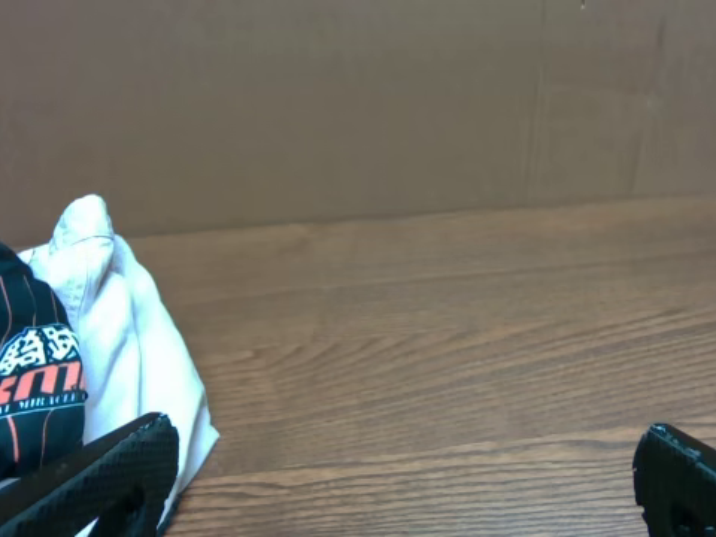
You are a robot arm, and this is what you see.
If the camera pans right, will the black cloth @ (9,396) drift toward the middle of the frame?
no
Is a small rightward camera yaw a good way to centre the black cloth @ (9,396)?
no
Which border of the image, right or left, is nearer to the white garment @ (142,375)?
left
